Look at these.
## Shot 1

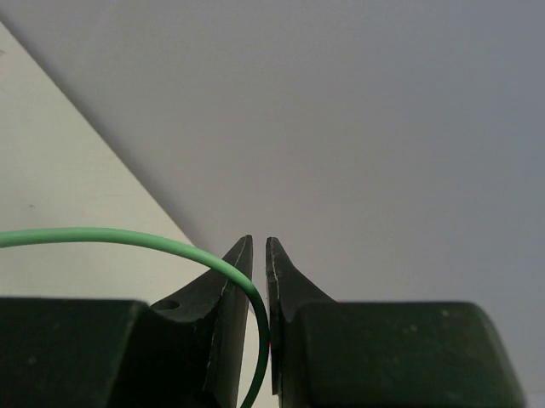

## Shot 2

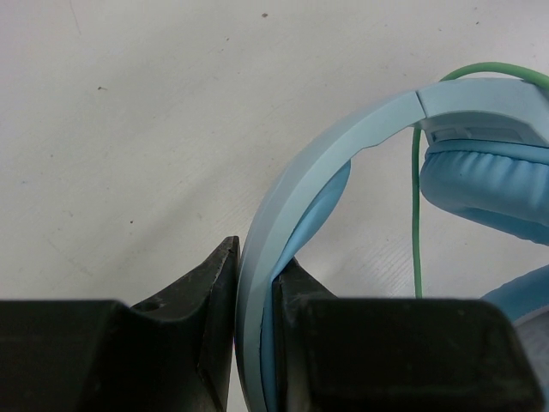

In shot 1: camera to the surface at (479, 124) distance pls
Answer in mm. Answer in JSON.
{"answer_mm": 362}
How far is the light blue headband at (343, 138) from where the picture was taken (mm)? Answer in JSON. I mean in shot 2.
{"answer_mm": 102}
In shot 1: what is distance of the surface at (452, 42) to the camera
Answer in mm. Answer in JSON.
{"answer_mm": 339}
